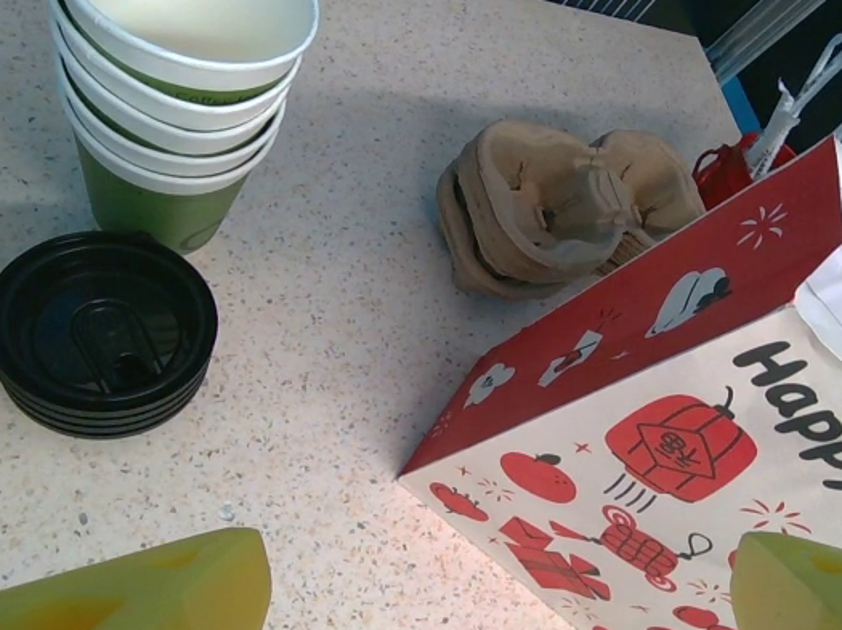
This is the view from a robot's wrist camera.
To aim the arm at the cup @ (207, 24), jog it 12.0 cm to the left and 7.0 cm up.
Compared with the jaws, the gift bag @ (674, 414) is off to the right.
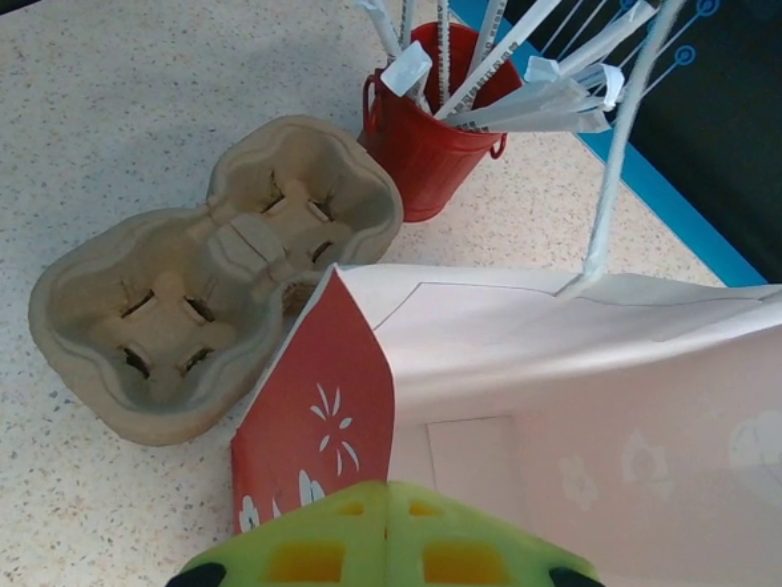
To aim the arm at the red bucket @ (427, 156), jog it 2.6 cm to the right and 1.2 cm up.
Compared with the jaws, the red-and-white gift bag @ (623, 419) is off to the right.
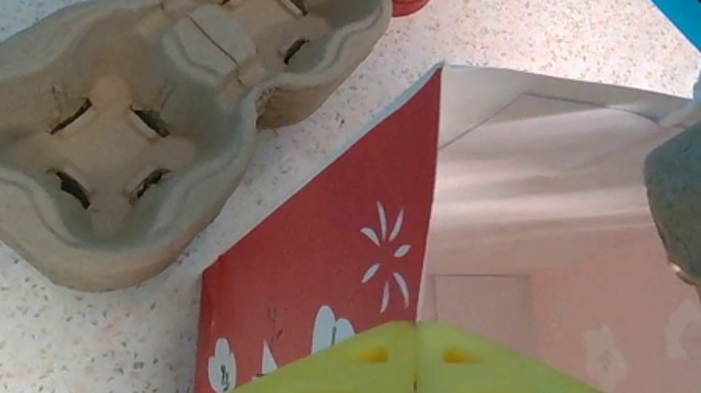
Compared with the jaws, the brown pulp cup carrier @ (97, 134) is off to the left.
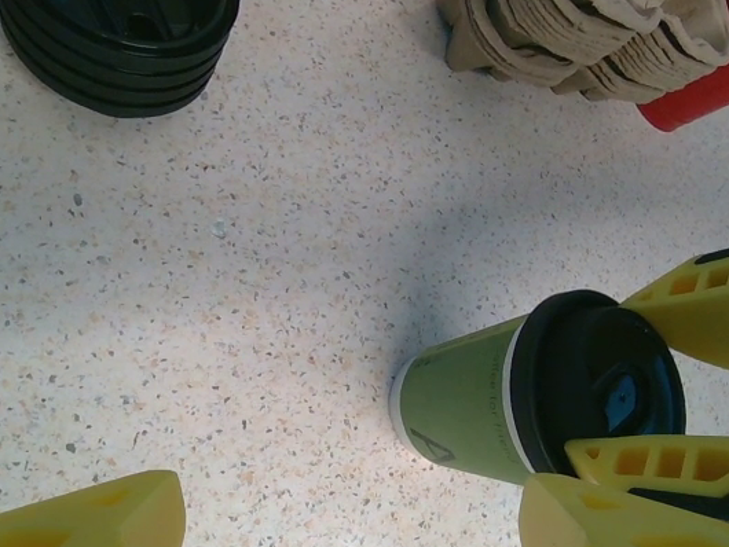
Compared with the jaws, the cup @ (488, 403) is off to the right.
